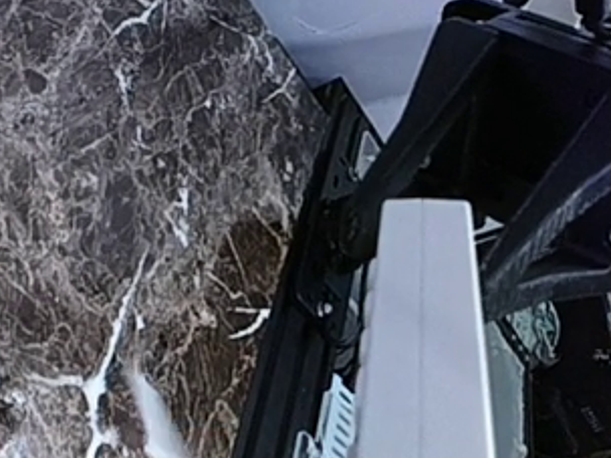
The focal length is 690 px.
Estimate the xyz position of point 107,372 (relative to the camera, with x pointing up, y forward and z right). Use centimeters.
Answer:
(-7.9, 37.1, -11.1)

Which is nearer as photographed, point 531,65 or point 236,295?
point 531,65

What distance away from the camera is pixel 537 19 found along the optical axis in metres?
0.207

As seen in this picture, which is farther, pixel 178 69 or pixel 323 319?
pixel 323 319

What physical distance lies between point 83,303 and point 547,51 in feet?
0.928

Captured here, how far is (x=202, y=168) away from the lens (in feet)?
1.649

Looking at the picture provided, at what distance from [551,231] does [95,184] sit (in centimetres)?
31.0

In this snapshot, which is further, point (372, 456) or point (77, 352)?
point (77, 352)

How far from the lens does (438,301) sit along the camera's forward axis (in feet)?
0.386

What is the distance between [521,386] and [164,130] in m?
0.711

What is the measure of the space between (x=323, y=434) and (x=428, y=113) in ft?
1.281

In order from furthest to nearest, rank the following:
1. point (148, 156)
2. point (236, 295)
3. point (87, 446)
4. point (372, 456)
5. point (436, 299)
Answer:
point (236, 295)
point (148, 156)
point (87, 446)
point (436, 299)
point (372, 456)

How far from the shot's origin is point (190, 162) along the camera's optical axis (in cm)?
49.4

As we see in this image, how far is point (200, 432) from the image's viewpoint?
41.7 centimetres

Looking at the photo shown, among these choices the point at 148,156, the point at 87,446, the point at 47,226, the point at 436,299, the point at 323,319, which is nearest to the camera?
the point at 436,299

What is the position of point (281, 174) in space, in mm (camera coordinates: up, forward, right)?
(47, 599, -21)

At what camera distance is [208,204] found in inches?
19.63

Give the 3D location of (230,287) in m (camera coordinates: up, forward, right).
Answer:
(-0.041, 0.490, -0.053)

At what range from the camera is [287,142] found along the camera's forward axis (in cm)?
62.4

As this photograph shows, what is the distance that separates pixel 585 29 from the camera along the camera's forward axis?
20.6 centimetres

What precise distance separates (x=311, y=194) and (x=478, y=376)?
1.745ft

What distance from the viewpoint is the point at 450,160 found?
0.212 m

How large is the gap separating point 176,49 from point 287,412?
11.17 inches
